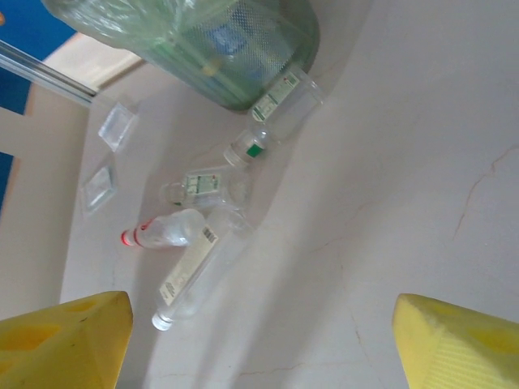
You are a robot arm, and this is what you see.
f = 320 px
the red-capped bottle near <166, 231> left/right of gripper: left
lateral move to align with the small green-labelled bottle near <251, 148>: 0.5 in to the left
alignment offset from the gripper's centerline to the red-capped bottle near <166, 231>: 5.6 in to the left and 7.7 in down
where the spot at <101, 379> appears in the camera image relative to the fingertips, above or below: below
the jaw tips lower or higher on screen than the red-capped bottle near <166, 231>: lower
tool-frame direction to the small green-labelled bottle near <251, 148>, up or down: down
